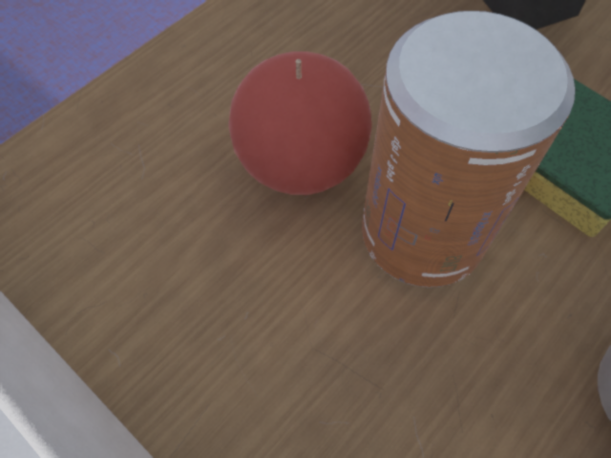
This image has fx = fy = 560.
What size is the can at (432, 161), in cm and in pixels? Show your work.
Actual size ≈ 12.9 cm
Opposite edges: (373, 260), (517, 21)
Size in pixels = √((517 − 373)² + (260 − 21)²) = 279 px
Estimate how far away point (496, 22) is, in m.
0.206
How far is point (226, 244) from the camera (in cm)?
30.0
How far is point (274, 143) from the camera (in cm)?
26.3
